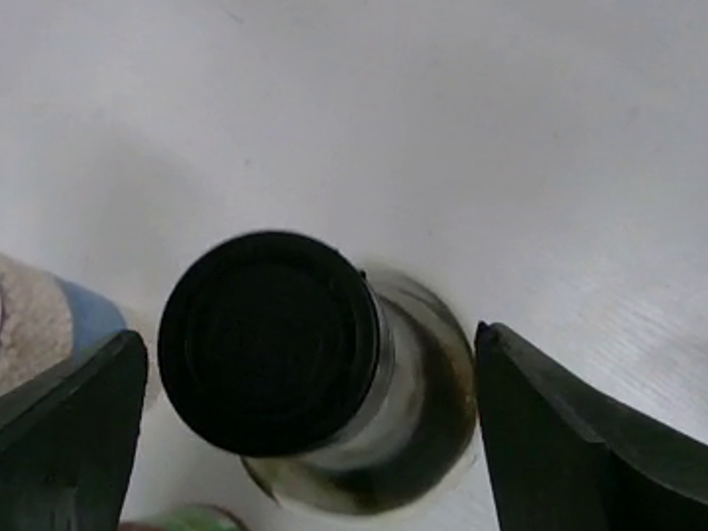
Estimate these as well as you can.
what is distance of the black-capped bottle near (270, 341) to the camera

101 mm.

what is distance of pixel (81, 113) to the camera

397 mm.

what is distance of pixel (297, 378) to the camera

99 mm.

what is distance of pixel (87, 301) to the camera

298 mm.

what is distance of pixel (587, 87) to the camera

359 mm.

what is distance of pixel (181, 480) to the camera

343 mm.

